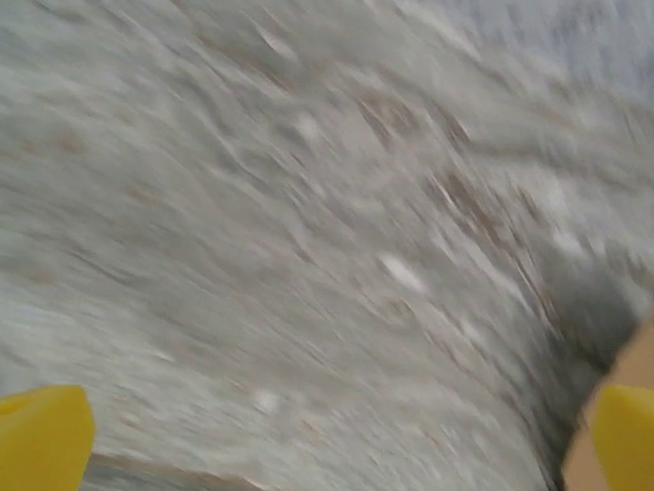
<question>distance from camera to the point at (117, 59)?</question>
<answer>29.1 cm</answer>
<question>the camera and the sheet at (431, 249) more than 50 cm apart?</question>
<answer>nope</answer>
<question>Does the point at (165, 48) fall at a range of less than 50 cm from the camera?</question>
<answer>yep</answer>
